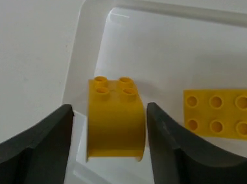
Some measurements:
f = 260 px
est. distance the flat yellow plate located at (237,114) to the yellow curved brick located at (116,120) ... 7.8cm
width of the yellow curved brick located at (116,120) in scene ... 3.1cm
